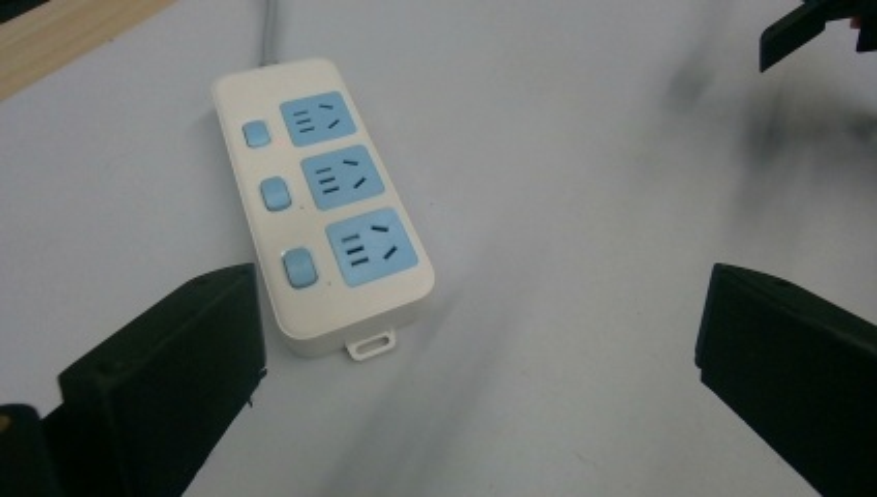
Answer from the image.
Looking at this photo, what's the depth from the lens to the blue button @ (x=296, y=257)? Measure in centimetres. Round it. Around 20 centimetres.
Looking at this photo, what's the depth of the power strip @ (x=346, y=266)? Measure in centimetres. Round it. Around 20 centimetres.
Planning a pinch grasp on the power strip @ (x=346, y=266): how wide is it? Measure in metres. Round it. About 0.07 metres.
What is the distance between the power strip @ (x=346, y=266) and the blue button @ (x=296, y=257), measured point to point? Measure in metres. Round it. About 0.02 metres apart.
